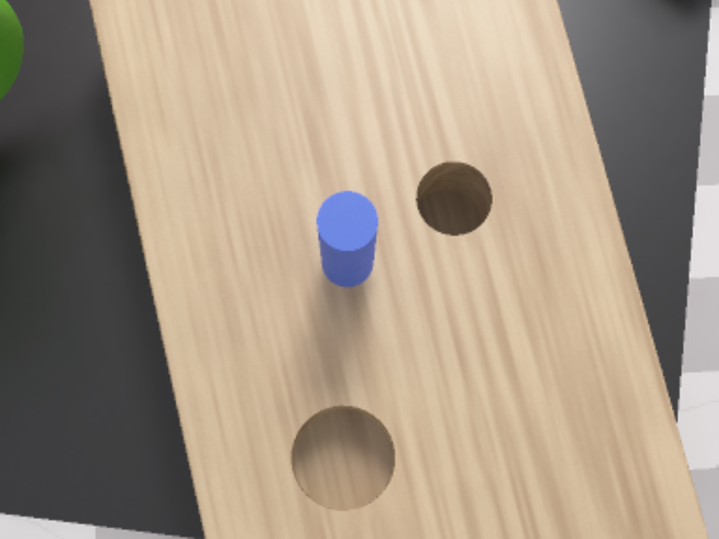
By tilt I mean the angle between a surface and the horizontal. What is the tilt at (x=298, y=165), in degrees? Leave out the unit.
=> 0
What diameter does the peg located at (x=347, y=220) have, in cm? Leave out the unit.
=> 1.4
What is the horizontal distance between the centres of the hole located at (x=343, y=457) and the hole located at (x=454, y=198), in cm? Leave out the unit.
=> 7.5
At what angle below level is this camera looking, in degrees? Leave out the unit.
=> 79
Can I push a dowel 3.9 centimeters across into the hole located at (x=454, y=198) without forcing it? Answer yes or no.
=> No.
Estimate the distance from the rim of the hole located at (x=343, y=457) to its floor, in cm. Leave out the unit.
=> 1.6
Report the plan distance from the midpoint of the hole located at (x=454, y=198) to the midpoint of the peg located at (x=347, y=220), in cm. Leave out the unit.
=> 3.3
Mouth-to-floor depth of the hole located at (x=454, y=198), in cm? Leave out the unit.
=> 3.1
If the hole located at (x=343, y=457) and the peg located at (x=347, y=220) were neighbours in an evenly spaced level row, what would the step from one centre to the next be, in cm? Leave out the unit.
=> 5.2
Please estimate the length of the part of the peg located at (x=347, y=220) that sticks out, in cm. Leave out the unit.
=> 4.8
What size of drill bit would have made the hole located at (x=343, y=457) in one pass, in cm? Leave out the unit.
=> 2.7
